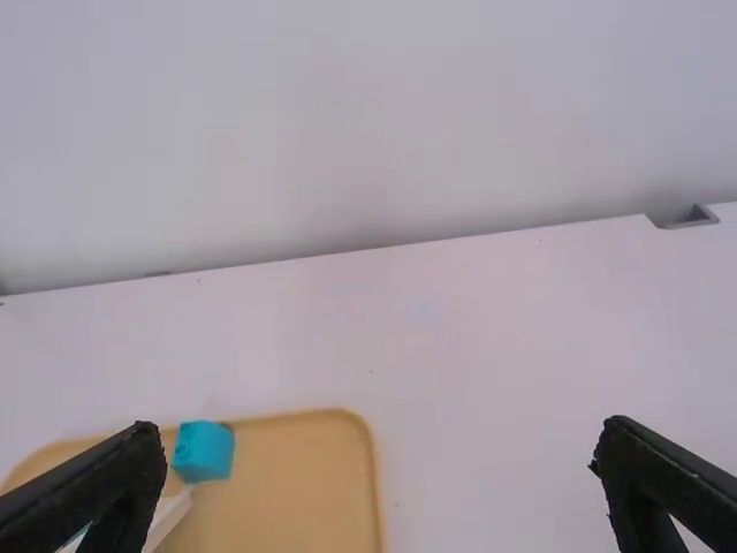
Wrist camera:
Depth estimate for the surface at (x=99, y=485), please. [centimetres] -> 7.4 centimetres
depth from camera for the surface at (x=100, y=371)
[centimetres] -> 40.2 centimetres
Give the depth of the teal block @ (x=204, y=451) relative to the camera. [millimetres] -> 307 millimetres
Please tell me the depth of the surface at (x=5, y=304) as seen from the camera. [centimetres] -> 48.2 centimetres
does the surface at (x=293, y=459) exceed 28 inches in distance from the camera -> no
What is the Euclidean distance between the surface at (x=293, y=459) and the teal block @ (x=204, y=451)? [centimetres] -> 6.2 centimetres
